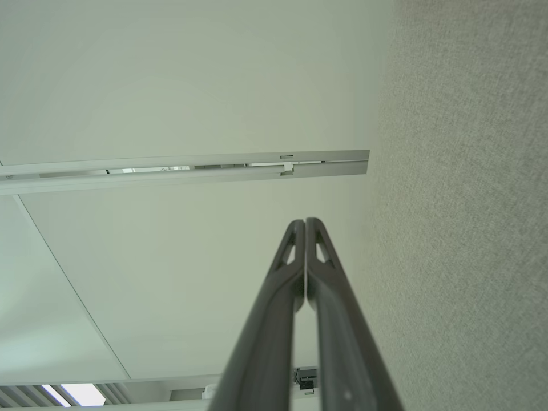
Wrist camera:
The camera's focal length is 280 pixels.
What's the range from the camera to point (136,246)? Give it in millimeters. Looks like 882 millimeters.
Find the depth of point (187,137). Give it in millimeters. Estimated at 710 millimeters.
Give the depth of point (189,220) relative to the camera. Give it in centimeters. Looks like 83.2 centimeters.
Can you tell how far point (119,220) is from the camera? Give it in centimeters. That's 83.0 centimeters.
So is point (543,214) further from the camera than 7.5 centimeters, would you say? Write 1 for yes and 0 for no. 1
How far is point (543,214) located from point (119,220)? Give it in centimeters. Close to 90.5 centimeters.
